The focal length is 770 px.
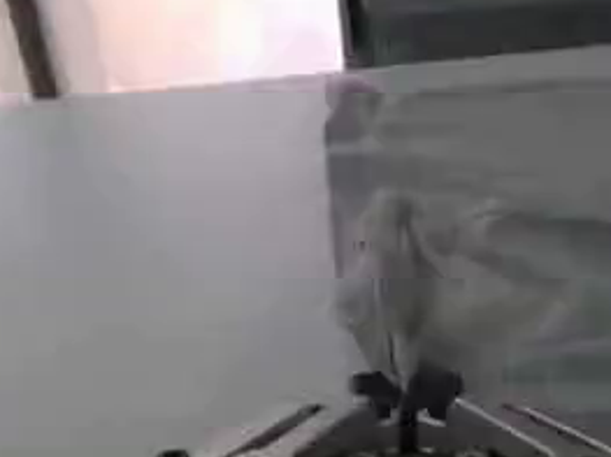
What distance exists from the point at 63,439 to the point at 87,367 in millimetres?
35

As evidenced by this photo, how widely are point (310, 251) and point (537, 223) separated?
0.095m

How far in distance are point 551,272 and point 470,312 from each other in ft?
0.123

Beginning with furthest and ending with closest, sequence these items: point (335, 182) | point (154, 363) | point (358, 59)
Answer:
point (358, 59) > point (335, 182) > point (154, 363)

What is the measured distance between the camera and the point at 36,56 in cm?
171.4

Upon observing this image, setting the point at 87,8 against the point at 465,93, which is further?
the point at 87,8

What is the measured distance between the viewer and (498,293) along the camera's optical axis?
0.271 metres

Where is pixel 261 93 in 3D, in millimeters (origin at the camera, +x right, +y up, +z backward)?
(-28, 90, -510)

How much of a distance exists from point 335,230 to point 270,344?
0.079m

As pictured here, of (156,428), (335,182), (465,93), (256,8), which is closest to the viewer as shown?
(156,428)

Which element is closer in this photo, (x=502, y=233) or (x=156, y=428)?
(x=156, y=428)

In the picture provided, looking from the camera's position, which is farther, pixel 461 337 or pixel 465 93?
pixel 465 93

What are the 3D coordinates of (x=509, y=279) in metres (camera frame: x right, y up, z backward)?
(0.075, -0.019, -0.278)

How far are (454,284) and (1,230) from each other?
0.225m

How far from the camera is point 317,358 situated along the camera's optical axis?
10.41 inches

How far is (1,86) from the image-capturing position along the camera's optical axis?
5.884 feet

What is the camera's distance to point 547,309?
253 mm

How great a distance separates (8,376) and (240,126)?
228 millimetres

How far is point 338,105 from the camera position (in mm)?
459

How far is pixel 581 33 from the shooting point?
4.577 ft

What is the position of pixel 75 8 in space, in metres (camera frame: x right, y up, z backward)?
(-0.494, 0.478, -1.670)

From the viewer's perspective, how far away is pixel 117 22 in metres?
1.674

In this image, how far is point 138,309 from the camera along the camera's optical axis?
12.02 inches
